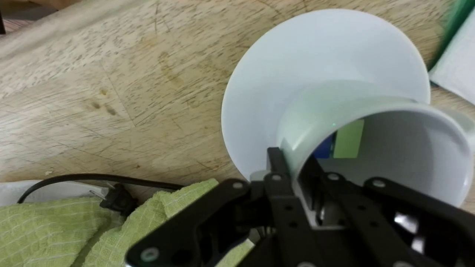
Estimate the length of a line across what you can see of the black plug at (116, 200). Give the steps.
Physical size ≈ 3.0 cm
Edge pixels: (108, 192), (129, 214)
Size in the image = √((129 − 108)² + (214 − 192)²) = 30 px
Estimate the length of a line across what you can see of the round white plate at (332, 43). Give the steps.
Physical size ≈ 15.3 cm
Edge pixels: (221, 119), (409, 39)
Size in the image = √((409 − 221)² + (119 − 39)²) = 204 px
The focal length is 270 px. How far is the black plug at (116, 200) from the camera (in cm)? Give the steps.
Depth = focal length × physical size / size in the image = 270 × 3.0 / 30 = 27.0 cm
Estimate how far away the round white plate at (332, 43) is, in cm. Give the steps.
Depth = focal length × physical size / size in the image = 270 × 15.3 / 204 = 20.2 cm
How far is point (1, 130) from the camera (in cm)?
25.5
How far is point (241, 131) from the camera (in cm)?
23.5
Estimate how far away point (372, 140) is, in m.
0.201
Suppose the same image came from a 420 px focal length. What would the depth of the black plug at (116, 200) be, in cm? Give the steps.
Depth = focal length × physical size / size in the image = 420 × 3.0 / 30 = 42.0 cm
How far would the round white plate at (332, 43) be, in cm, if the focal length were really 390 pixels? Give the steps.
Depth = focal length × physical size / size in the image = 390 × 15.3 / 204 = 29.2 cm
